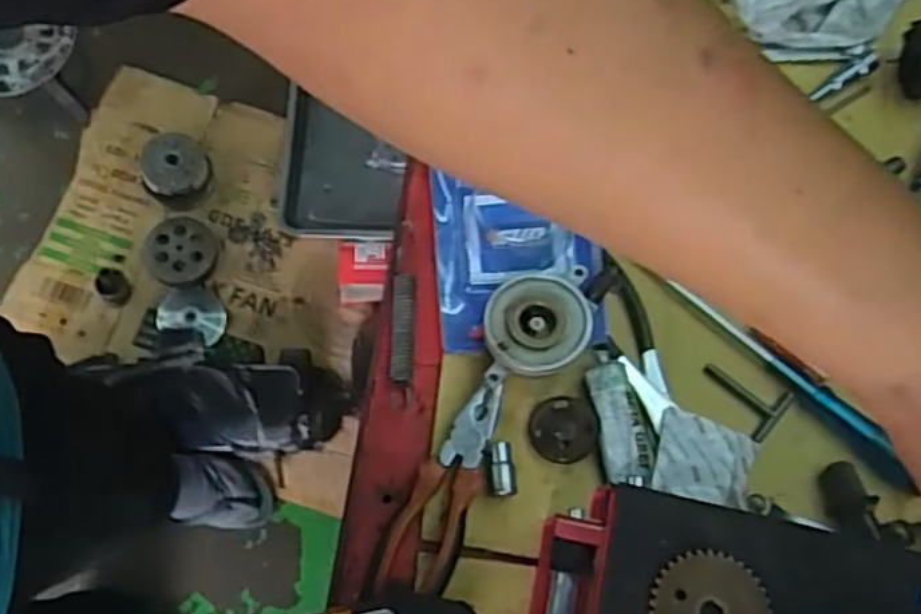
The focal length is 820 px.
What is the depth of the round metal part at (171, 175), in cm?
139.1
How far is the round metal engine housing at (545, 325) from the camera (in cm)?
61.0
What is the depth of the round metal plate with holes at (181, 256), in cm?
136.9
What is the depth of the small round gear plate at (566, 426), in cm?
61.3
